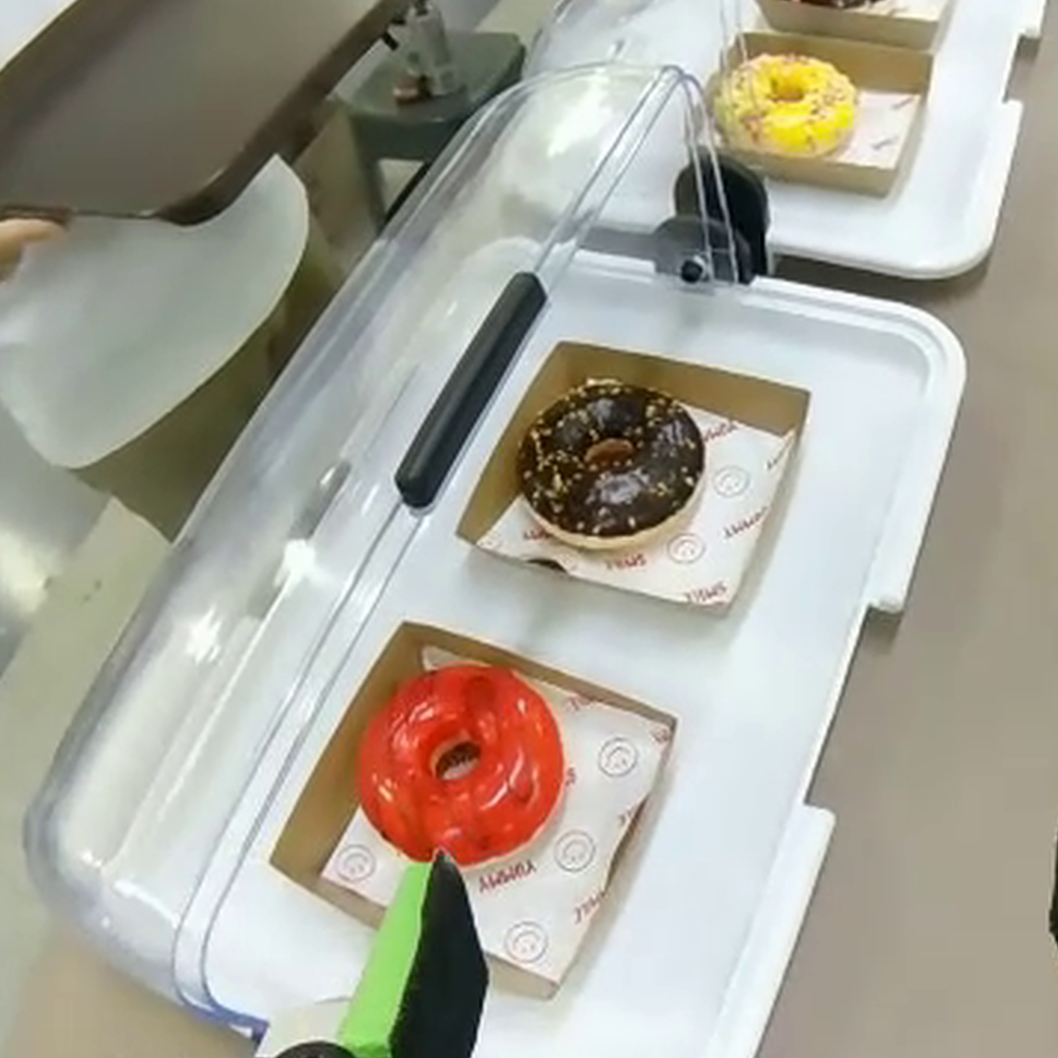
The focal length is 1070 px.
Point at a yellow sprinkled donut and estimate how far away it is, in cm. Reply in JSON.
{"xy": [777, 102], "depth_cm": 66.8}
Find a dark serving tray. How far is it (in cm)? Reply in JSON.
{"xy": [200, 57], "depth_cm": 54.3}
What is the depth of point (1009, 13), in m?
0.738
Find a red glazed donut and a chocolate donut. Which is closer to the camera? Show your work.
Red glazed donut: at (481, 810), depth ≈ 43.1 cm
Chocolate donut: at (614, 454), depth ≈ 52.9 cm
Comparison: 43.1 < 52.9
Closer: red glazed donut
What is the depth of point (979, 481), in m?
0.532
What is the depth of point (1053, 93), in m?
0.691
